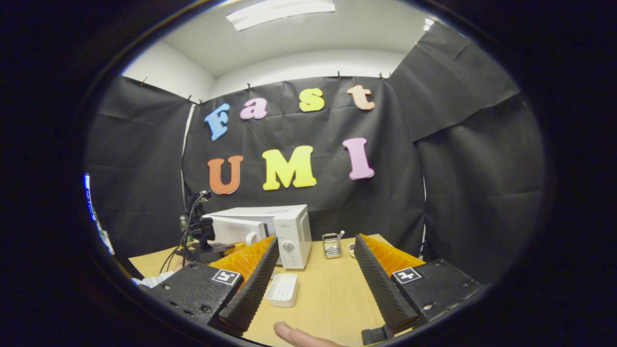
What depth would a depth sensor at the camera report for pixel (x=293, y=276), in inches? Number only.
15.4
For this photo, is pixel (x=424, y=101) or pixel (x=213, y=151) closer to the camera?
pixel (x=424, y=101)
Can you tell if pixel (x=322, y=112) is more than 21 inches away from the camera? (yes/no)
yes
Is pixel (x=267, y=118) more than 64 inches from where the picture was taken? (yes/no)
no
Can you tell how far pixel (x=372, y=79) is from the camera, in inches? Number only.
39.7
